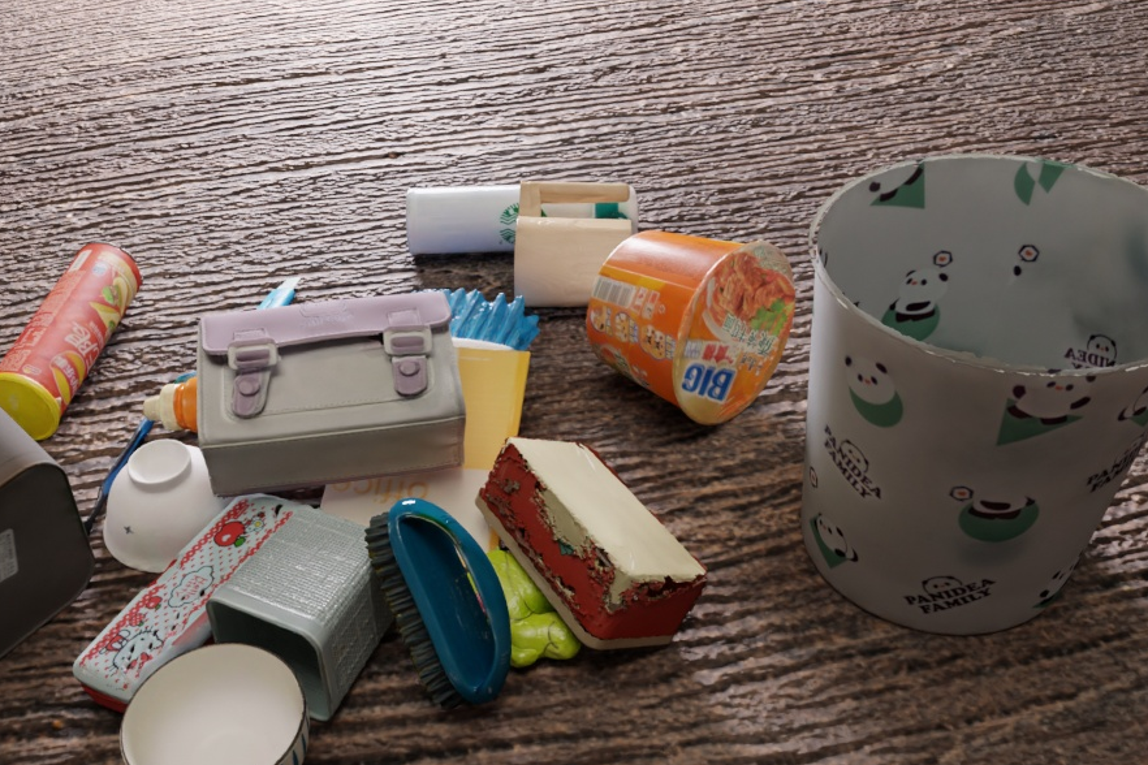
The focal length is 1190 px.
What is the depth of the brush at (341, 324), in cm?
105.9
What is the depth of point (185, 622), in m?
0.830
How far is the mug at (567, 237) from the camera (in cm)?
110.3
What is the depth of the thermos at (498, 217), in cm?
117.3
